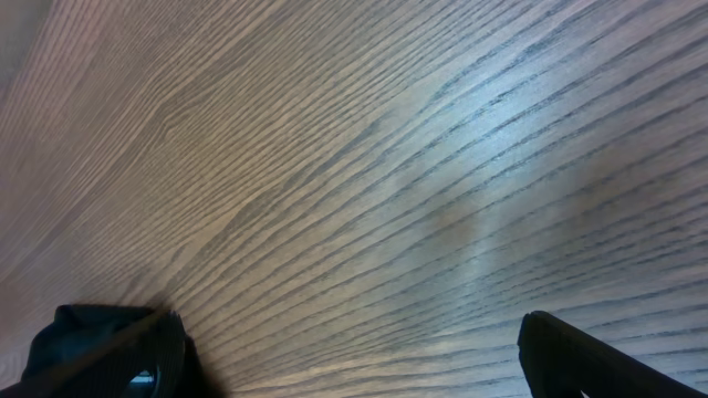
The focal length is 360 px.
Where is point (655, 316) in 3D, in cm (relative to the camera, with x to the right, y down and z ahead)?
(13.0, 5.1, 15.1)

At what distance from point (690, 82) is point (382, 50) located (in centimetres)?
13.0

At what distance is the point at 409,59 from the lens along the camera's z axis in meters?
0.184

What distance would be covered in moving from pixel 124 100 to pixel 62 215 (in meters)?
0.166

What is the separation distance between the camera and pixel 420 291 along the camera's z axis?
199 mm

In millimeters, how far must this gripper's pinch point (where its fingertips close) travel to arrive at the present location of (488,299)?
114

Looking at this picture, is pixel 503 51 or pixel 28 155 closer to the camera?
pixel 503 51

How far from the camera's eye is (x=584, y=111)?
0.152 meters

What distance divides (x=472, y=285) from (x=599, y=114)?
0.319 feet

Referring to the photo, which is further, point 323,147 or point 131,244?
point 131,244

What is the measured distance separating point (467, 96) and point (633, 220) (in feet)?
0.292

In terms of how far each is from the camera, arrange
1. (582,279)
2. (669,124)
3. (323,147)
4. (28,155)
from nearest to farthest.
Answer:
(669,124)
(582,279)
(323,147)
(28,155)

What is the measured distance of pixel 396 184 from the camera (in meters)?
0.196

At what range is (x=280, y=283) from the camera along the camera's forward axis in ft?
0.803

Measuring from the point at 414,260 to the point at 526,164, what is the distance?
0.247ft

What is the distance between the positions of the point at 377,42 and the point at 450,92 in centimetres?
4.8

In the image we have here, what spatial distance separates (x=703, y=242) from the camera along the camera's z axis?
0.462 ft

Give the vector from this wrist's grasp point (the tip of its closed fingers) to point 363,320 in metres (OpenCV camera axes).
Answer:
(0.008, 0.040, 0.124)

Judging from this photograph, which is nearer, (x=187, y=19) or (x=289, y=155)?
(x=289, y=155)

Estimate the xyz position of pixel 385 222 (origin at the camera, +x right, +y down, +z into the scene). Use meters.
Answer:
(0.019, 0.014, 0.203)

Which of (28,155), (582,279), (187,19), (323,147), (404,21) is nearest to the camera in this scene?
(582,279)

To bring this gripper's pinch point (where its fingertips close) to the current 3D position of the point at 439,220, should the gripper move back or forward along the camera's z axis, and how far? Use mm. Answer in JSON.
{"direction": "forward", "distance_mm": 93}

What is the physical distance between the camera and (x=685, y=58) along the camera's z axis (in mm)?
136

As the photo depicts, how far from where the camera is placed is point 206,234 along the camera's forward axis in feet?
0.893

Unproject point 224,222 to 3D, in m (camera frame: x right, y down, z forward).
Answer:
(-0.093, 0.018, 0.261)

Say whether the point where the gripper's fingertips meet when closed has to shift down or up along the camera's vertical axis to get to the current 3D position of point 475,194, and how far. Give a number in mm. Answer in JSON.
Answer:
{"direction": "up", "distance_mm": 37}

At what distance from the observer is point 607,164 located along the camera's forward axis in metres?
0.151
